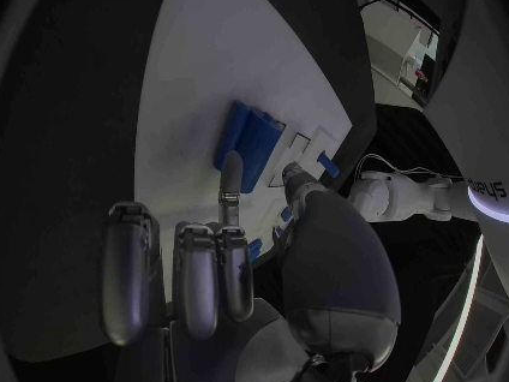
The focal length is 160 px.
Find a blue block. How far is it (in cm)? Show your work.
Position in the image: (250, 133)
Edges: (236, 144), (266, 159)
Span in the image = sqrt((266 - 236)^2 + (159 - 144)^2) = 34 px
True span ≈ 2.7 cm
Depth = focal length * true span / span in the image = 160 * 2.7 / 34 = 12.7 cm
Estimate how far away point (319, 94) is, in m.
0.179
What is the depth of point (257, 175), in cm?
14.7
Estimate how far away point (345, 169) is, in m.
0.502
